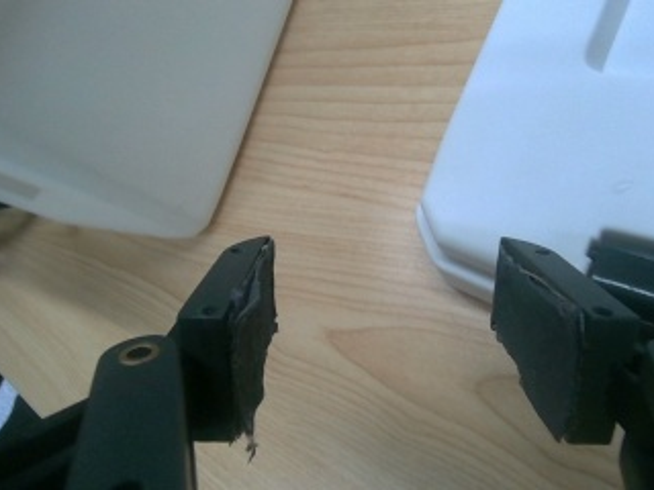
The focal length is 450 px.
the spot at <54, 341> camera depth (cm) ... 26.6
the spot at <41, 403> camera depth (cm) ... 25.2
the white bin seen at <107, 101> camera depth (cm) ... 16.9
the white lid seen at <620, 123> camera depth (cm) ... 11.0
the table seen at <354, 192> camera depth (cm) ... 18.5
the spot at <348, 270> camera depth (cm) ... 17.4
